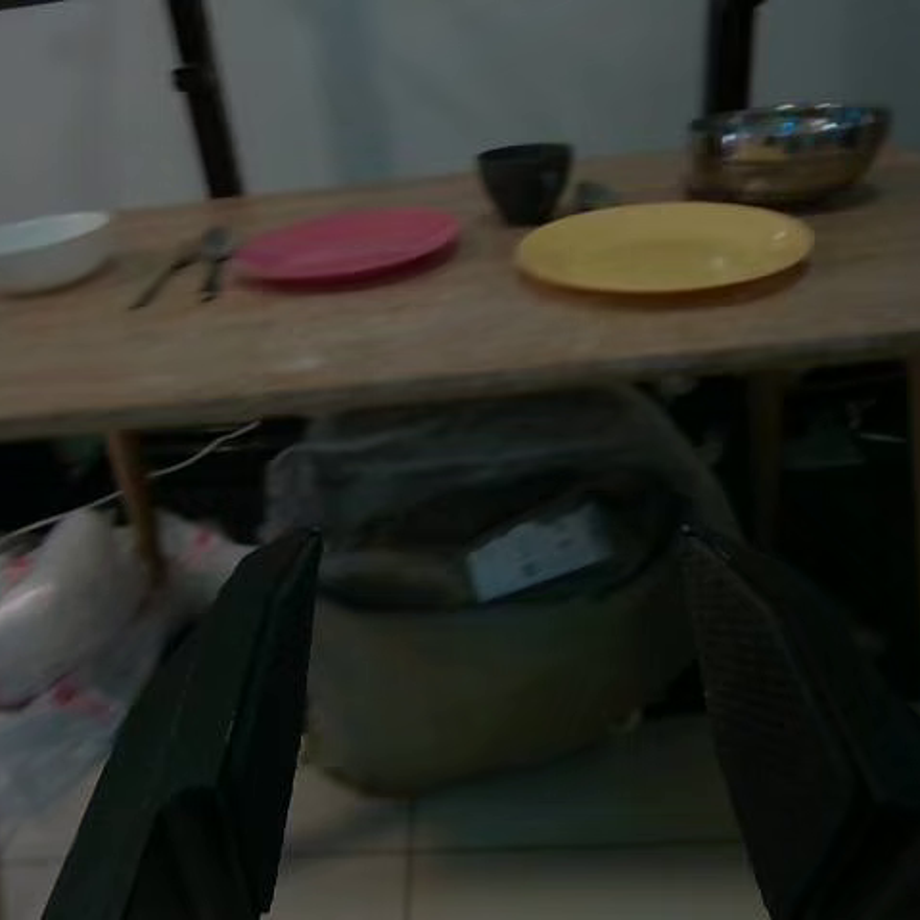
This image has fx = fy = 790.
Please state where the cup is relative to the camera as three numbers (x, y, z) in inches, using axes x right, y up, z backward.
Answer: 3.9, 9.6, -27.9
